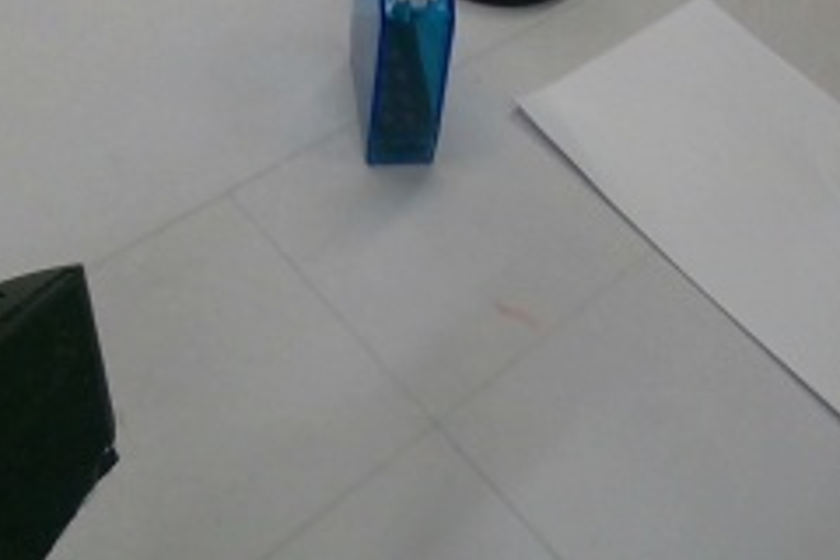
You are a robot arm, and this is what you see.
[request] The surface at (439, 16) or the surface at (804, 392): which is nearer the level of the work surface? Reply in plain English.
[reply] The one that's lower is the surface at (804, 392).
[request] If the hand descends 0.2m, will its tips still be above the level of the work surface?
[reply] no
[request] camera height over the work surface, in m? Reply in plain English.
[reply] The lens's height over the work surface is 0.179m.
